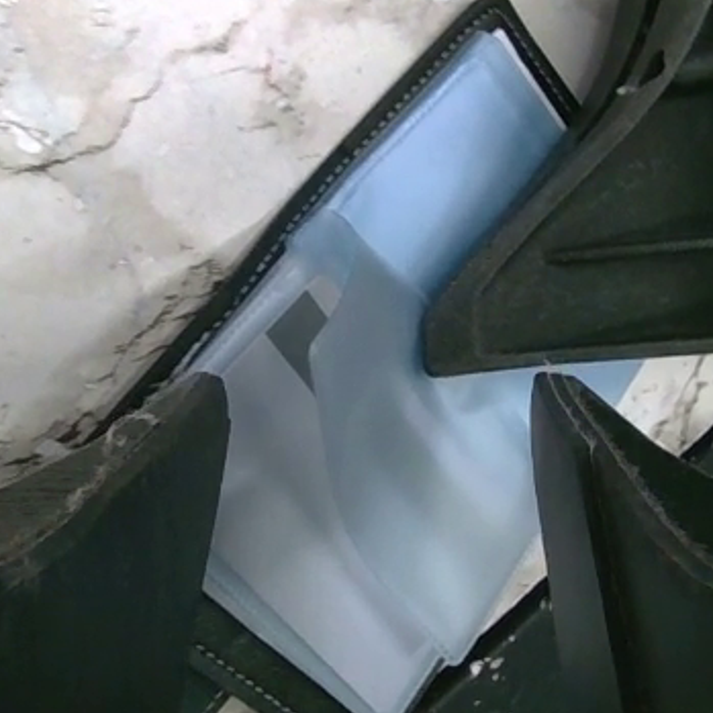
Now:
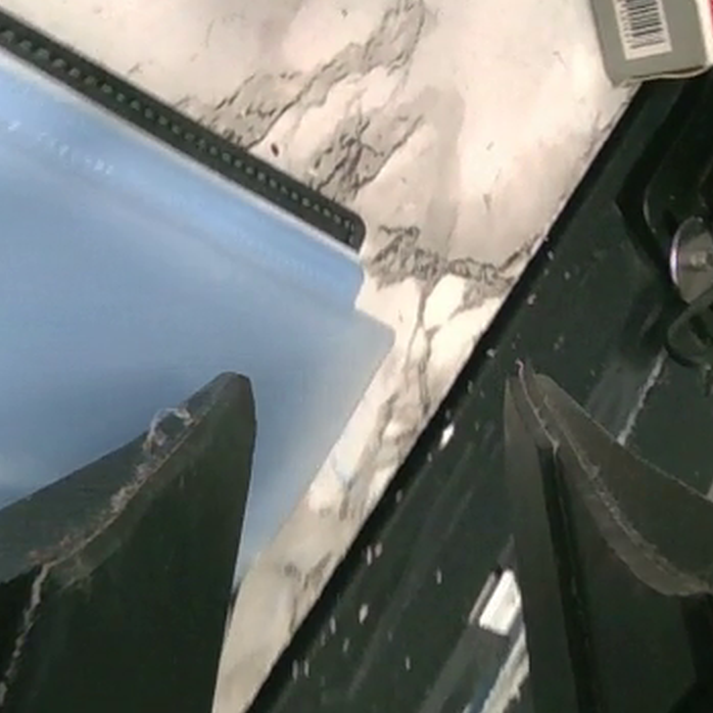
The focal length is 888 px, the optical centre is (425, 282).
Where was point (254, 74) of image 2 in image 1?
hidden
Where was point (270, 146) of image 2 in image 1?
hidden
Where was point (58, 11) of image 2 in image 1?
[551, 61]
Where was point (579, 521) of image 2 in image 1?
on the gripper
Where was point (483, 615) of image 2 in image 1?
hidden
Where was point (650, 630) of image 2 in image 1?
on the gripper
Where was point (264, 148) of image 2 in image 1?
hidden
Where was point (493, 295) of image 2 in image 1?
out of view
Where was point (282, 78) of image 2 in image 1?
hidden
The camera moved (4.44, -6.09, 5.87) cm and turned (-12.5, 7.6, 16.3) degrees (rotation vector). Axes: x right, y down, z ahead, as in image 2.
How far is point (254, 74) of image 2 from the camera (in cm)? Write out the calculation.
Match in image 1: hidden, so can't triangulate
Depth ~ 18.5 cm
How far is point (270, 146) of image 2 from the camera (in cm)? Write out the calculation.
Match in image 1: hidden, so can't triangulate
Depth ~ 18.9 cm
